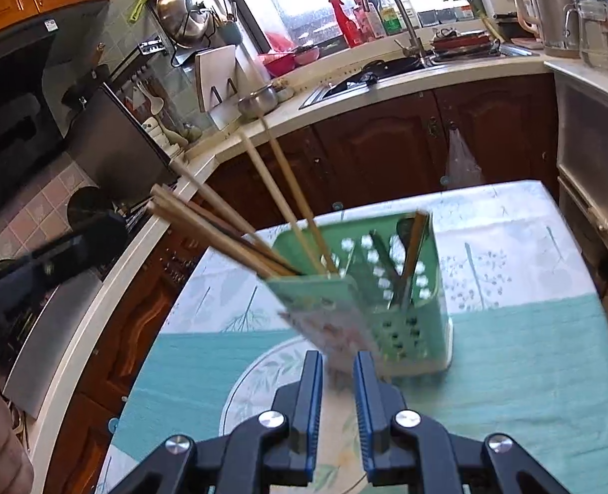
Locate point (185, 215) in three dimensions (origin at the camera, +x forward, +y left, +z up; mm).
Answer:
(200, 82, 23)

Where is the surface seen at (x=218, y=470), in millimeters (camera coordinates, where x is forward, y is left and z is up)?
(63, 25, -57)

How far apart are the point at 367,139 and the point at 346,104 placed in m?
0.129

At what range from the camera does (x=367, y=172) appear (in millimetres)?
952

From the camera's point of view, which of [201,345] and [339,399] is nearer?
[339,399]

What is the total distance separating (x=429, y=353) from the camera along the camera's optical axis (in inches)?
9.14

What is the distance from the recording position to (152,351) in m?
0.492

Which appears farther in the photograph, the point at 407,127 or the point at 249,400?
the point at 407,127

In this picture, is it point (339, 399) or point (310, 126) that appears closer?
point (339, 399)

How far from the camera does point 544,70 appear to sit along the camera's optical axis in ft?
1.801

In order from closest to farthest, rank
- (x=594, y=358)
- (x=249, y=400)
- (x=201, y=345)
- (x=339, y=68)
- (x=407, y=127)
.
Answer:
1. (x=594, y=358)
2. (x=249, y=400)
3. (x=201, y=345)
4. (x=407, y=127)
5. (x=339, y=68)

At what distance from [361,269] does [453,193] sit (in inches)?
10.79

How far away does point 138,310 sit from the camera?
25.00 inches

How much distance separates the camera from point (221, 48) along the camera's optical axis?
1049mm

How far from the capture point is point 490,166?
2.649ft

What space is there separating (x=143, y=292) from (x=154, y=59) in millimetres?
935

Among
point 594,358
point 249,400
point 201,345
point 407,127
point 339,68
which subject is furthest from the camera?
point 339,68

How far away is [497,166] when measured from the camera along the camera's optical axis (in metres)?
0.797

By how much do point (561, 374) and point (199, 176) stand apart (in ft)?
3.265

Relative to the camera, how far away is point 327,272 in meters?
0.259

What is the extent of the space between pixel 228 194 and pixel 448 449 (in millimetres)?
1122

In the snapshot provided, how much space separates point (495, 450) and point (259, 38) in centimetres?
170.7

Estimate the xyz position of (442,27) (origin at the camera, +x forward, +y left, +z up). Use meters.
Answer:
(0.985, -0.557, 0.988)
